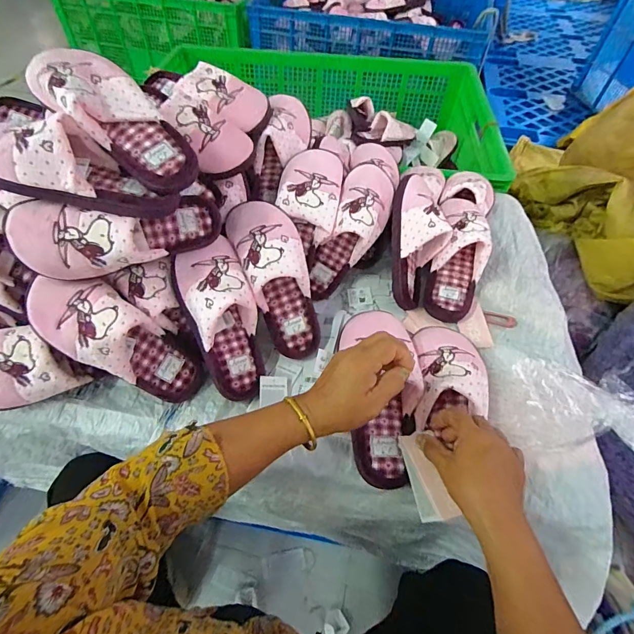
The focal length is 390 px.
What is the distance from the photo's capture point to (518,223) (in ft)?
2.587

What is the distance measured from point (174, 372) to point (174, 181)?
0.841 ft

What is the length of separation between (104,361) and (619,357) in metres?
1.074

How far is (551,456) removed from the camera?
0.513 m

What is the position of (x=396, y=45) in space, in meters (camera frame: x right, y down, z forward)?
(0.318, -1.097, 1.512)

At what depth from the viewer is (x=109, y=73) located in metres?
0.445

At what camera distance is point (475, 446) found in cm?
41.7

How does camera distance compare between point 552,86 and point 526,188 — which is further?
point 552,86

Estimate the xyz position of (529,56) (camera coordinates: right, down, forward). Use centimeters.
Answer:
(118.0, -144.9, 212.7)

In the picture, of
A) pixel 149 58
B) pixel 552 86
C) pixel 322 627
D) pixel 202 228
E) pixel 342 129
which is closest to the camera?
pixel 202 228

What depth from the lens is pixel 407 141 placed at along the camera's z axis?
1.206 m

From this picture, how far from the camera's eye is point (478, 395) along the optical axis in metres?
0.490

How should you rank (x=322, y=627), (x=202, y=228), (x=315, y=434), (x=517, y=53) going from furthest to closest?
1. (x=517, y=53)
2. (x=322, y=627)
3. (x=202, y=228)
4. (x=315, y=434)

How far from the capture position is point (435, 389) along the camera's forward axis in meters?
0.496

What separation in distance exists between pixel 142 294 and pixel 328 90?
3.862ft

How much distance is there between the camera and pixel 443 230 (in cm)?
61.9

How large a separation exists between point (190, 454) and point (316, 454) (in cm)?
18.8

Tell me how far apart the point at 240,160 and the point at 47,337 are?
1.173 feet

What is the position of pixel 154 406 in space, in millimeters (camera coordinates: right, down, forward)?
(-226, 124, 534)

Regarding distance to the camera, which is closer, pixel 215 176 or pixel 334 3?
pixel 215 176

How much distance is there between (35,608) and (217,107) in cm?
61.7

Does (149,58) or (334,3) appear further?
(149,58)

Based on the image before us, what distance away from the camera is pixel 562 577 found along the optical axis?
53.6 centimetres
